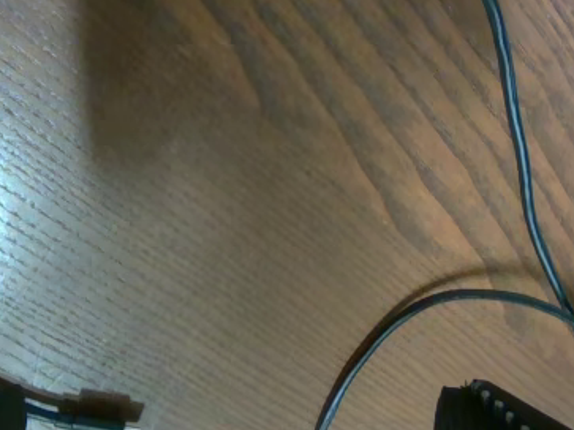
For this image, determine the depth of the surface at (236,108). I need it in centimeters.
17.8cm

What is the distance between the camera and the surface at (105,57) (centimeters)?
15.8cm

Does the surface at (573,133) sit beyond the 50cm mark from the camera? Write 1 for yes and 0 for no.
0

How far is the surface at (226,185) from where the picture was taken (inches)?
7.3in

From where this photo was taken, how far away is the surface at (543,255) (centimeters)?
24.8cm

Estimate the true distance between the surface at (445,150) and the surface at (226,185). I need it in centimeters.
9.0cm

